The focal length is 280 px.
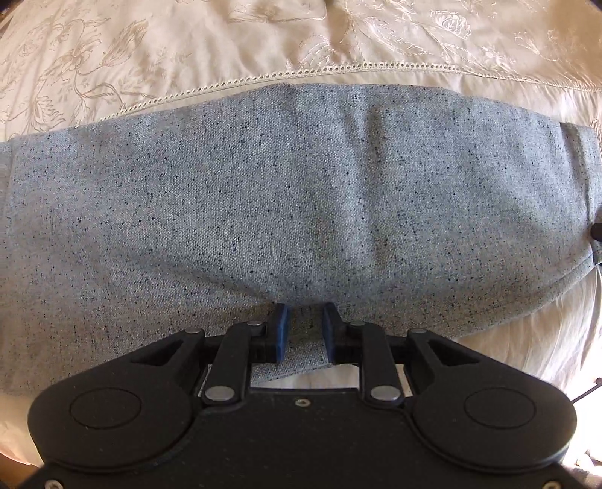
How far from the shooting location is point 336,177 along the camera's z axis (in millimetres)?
151

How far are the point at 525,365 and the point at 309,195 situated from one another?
0.674 feet

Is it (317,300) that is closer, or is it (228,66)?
(317,300)

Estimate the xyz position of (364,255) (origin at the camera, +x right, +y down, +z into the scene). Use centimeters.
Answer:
(3.1, 0.5, 14.3)

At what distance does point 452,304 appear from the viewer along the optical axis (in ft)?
0.46

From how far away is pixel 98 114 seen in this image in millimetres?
167

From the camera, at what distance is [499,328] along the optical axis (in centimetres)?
14.7

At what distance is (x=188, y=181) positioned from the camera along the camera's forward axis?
5.94 inches

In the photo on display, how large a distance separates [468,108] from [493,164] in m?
0.04

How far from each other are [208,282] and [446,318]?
0.13 metres

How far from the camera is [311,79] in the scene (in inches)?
6.80

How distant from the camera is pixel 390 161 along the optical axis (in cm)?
15.1

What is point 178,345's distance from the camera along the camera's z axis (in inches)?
3.31

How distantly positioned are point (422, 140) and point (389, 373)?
0.451ft

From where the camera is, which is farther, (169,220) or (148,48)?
(148,48)

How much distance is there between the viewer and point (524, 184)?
5.96 inches

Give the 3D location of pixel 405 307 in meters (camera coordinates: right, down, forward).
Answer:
(0.054, 0.033, 0.140)

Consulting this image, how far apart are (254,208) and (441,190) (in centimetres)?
10.8

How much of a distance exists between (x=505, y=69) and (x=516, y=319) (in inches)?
9.55

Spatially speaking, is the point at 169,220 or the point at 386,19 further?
the point at 386,19

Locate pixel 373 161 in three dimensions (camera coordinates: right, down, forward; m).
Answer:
(0.039, -0.049, 0.153)
